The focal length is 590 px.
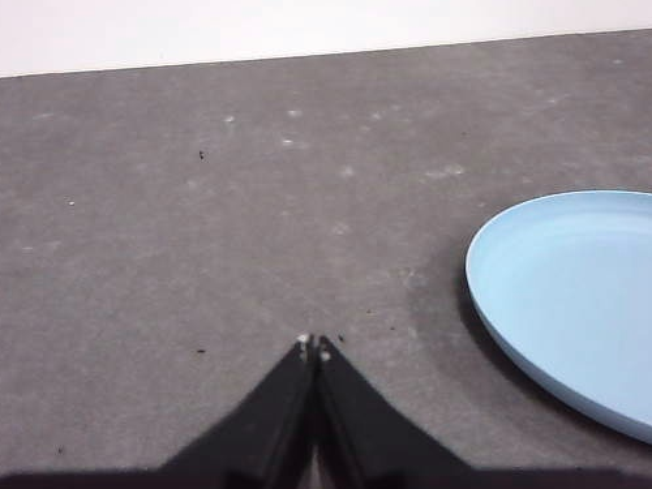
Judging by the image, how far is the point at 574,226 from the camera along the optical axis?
1.242 feet

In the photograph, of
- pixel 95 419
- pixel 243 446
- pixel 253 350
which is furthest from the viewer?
pixel 253 350

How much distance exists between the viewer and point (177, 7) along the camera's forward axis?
0.698 m

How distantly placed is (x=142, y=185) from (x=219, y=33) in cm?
33.8

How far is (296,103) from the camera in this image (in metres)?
0.616

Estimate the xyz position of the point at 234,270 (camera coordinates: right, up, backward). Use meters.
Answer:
(-0.057, -0.016, -0.366)

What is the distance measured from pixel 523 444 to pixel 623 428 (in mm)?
40

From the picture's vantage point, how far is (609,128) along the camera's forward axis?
54.5 centimetres

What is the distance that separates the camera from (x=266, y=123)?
57.1 centimetres

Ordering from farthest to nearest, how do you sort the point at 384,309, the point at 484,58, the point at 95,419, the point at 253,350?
the point at 484,58, the point at 384,309, the point at 253,350, the point at 95,419

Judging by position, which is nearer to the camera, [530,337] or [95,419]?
[95,419]

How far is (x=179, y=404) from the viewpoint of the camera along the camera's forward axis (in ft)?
0.909

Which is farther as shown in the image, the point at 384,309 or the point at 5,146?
the point at 5,146

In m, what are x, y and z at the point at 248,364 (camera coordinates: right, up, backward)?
(-0.039, -0.061, -0.299)

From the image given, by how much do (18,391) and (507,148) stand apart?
1.348 ft

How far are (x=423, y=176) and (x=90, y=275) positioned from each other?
0.844 feet

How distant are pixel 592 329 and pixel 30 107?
573 mm

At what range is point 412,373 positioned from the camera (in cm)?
29.3

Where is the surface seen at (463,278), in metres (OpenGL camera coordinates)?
(0.083, -0.020, -0.358)

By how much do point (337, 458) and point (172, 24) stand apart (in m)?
0.708

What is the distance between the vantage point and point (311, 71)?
0.704 metres

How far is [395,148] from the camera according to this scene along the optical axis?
51.7 cm

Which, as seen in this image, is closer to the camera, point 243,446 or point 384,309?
point 243,446
